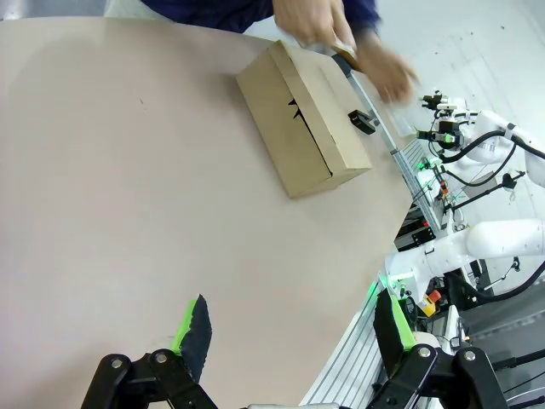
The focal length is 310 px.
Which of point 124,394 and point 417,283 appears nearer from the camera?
point 124,394

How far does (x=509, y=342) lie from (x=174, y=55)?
13.002ft

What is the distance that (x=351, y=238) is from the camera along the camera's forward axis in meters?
0.587

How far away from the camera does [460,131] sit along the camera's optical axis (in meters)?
0.840

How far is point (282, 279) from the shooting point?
1.348 feet

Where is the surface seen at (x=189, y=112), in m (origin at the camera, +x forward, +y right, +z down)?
(0.406, -0.116, -0.134)

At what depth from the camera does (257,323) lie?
35.3 cm

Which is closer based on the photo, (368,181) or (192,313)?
(192,313)

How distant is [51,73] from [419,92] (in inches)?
132.59

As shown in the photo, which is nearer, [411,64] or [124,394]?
[124,394]

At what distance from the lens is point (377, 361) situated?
750mm

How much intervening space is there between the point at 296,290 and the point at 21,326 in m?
0.342

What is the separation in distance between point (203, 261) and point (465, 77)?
3.341 m

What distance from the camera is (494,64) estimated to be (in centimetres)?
231.6

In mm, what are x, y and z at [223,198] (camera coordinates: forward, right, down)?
(393, -63, -14)

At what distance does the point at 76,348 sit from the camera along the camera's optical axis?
20.3cm

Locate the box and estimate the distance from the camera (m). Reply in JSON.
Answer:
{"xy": [305, 117], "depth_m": 0.455}

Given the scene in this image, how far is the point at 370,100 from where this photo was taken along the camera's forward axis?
174.9cm
